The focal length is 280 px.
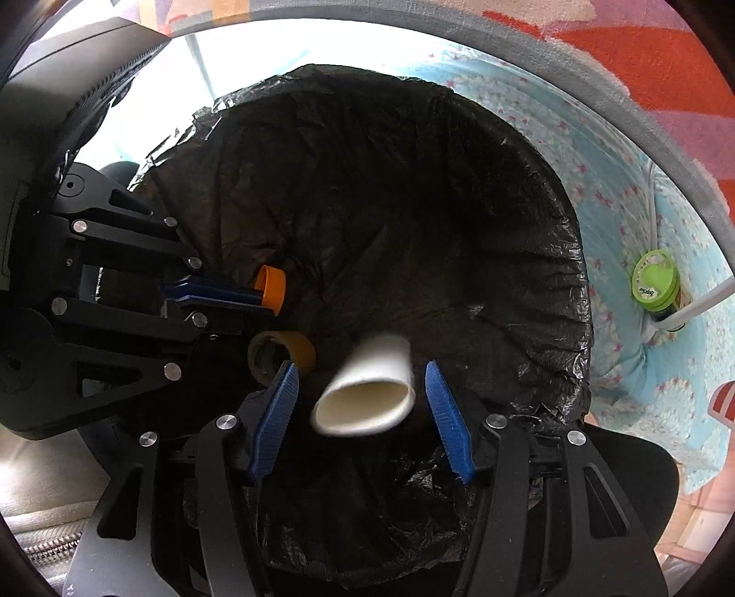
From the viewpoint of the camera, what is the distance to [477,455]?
0.065 m

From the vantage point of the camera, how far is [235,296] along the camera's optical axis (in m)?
0.123

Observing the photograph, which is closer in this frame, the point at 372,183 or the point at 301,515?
the point at 301,515

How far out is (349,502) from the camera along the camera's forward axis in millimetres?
120

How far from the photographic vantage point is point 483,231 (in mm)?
135

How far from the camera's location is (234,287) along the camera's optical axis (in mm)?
125

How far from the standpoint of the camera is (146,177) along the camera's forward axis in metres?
0.105

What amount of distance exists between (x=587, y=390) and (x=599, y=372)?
24.9cm

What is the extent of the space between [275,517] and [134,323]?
10.9 cm

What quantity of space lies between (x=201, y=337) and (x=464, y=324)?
0.489 feet

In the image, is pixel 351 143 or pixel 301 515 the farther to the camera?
pixel 351 143

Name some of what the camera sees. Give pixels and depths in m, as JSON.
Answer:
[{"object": "light blue patterned cloth", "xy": [551, 152], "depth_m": 0.256}]

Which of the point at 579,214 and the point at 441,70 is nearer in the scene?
the point at 579,214

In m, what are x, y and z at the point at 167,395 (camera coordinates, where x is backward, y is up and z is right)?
(-0.077, -0.034, -0.070)

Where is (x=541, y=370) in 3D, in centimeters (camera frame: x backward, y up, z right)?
(-9.1, -2.7, 6.6)

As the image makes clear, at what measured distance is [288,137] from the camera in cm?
12.6

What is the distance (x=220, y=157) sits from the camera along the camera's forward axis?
117 millimetres

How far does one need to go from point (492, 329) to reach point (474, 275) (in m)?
0.038
